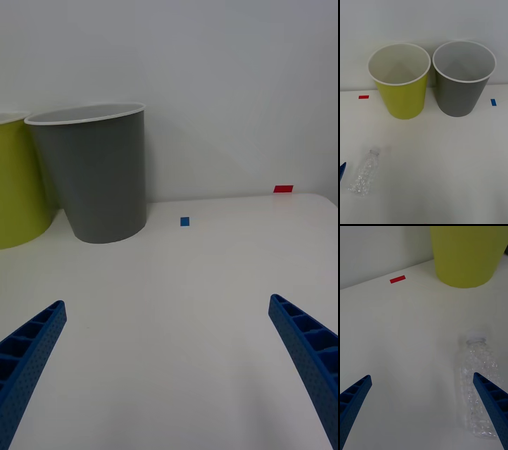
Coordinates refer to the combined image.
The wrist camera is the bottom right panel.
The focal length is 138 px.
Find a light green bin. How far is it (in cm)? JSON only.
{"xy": [467, 257], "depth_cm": 28.1}
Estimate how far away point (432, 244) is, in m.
0.325
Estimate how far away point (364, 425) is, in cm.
22.3
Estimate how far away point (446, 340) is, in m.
0.290
